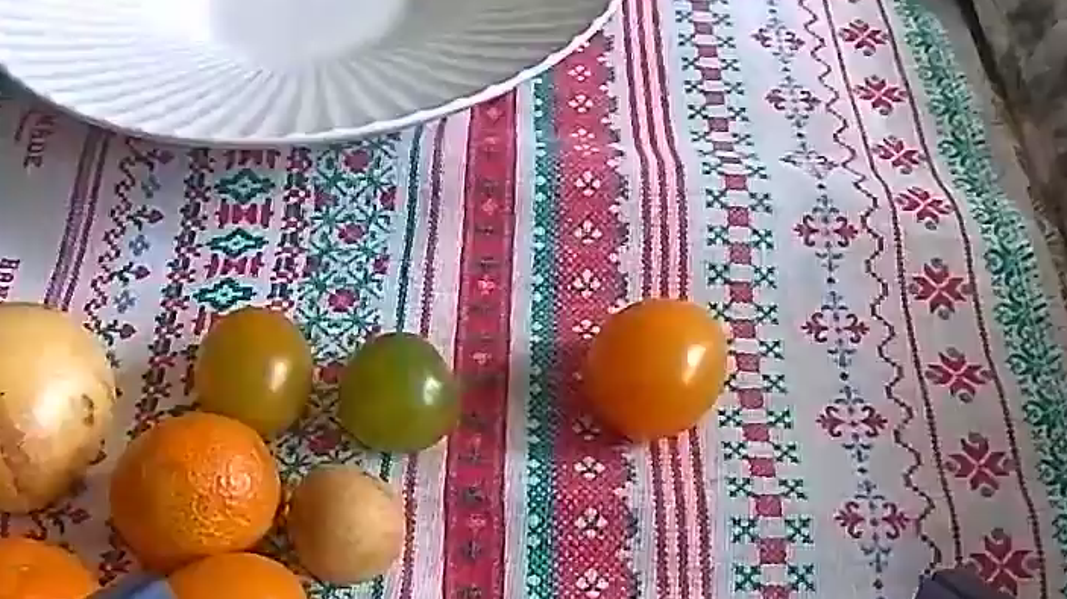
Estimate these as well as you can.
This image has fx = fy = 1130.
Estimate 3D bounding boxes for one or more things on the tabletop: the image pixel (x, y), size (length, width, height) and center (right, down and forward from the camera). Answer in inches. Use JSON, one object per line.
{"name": "orange tomato", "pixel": [190, 486], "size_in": [1.4, 1.0, 1.2], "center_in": [-2.8, 1.7, 9.2]}
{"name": "yellow potato", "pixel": [345, 526], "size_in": [0.9, 0.9, 0.7], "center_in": [-1.6, 2.0, 9.4]}
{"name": "green tomato", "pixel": [398, 395], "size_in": [1.0, 0.9, 0.7], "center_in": [-1.2, 1.0, 10.2]}
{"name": "orange tomato", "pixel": [657, 366], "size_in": [1.2, 1.1, 0.9], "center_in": [1.1, 0.7, 10.4]}

